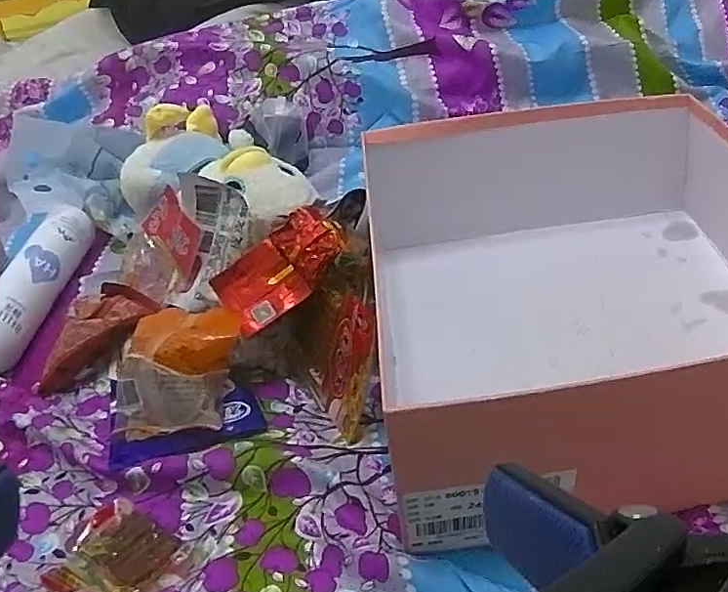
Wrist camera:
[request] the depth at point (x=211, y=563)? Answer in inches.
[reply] 16.0
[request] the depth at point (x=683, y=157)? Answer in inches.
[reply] 24.6
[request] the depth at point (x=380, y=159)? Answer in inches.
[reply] 24.2
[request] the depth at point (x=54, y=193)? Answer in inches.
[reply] 28.5
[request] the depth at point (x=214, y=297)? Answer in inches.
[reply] 21.5
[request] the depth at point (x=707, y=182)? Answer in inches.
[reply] 23.3
